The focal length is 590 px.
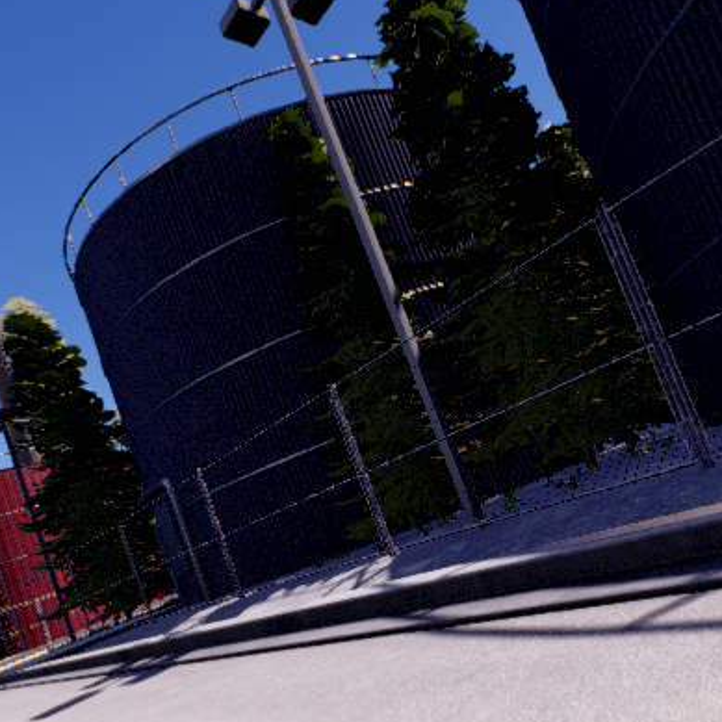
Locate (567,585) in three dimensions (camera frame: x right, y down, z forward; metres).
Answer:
(1.36, 1.49, 3.66)

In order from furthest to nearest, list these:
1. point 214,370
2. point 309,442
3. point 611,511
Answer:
point 214,370 → point 309,442 → point 611,511

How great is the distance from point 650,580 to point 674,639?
791 mm

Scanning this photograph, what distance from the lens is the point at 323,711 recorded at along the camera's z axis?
10.4ft

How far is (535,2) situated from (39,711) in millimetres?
15978

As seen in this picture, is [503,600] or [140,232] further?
[140,232]

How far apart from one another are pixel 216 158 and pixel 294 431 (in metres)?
7.99

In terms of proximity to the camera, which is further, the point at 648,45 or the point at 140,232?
the point at 140,232

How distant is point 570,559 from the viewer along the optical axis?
3744mm

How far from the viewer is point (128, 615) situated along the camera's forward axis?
938 inches

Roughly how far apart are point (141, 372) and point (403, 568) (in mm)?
13484

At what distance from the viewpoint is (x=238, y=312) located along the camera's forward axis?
17.2 metres

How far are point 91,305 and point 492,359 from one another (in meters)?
14.7

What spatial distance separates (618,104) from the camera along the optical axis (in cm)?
1133

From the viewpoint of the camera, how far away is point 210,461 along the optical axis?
17330 millimetres

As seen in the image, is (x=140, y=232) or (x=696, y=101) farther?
(x=140, y=232)

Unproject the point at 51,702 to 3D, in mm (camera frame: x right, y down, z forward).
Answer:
(-4531, 5021, 8334)

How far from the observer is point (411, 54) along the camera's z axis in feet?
46.4

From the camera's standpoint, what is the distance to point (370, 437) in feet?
44.3

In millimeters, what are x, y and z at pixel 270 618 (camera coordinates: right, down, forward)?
(-1015, 2908, 6363)

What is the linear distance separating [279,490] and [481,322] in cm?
735

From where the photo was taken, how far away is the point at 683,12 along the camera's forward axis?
9247 mm

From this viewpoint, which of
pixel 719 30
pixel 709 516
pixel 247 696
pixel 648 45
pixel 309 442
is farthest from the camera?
pixel 309 442
